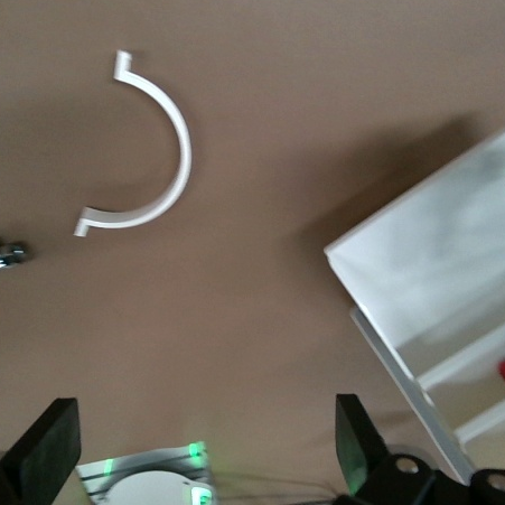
- With depth held fixed, what translation aligns the gripper with the open drawer near column 436, row 270 (meters)?
= right 0.229 / up 0.002
- gripper pushed 0.2 m where it points... still short of the open drawer near column 436, row 270? Write 1 for yes and 0 for no.
= 1
